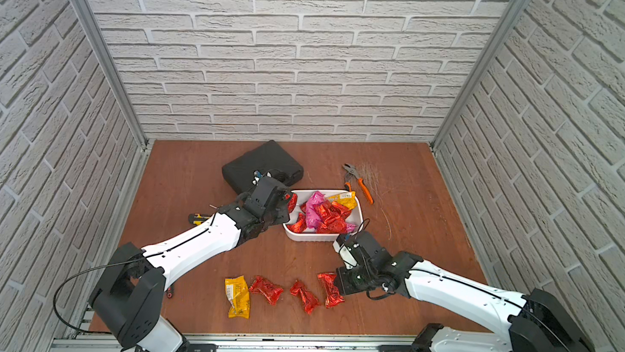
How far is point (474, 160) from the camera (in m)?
1.044
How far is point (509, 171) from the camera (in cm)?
88.5
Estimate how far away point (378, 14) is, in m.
0.888
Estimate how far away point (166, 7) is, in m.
0.872
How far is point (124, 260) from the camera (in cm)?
45.4
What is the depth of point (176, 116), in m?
1.180
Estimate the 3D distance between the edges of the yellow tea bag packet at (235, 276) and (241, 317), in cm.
10.5
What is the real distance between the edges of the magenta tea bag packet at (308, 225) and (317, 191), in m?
0.114
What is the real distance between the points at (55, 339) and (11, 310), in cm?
19.9
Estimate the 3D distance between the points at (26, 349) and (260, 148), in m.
0.835
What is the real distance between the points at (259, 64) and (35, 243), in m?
0.782
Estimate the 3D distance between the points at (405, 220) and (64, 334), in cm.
104.9
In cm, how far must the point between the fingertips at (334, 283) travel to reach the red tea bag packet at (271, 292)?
17.6
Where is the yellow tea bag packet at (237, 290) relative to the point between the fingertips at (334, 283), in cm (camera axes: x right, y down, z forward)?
-26.3, 0.4, -3.8
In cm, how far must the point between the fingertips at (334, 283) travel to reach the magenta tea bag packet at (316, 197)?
26.3
